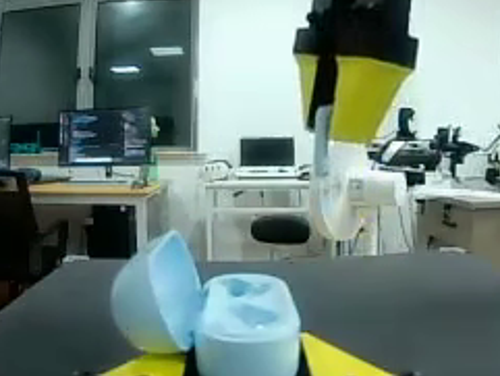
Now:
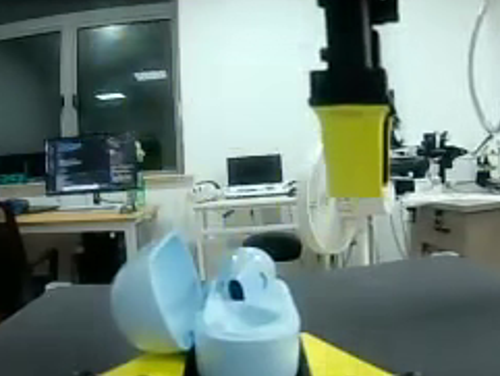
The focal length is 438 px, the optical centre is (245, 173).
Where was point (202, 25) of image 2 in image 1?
[222, 5]
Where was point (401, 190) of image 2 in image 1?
[411, 181]
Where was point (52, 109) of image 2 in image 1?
[68, 80]
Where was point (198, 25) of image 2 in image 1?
[218, 4]
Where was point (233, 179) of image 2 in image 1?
[245, 160]
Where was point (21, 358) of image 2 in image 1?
[41, 331]
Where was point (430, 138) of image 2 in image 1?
[443, 132]
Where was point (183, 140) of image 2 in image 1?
[198, 117]
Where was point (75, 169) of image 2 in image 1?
[89, 141]
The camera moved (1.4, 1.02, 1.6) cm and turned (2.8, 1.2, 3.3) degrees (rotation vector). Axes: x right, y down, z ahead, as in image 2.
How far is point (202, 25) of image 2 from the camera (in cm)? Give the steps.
Match in image 1: (222, 5)
Lens distortion: too large to triangulate
Depth by eye ~ 277.3 cm
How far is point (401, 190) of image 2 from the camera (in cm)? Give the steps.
Match in image 1: (411, 181)
Lens distortion: too large to triangulate
Depth by eye ~ 171.7 cm
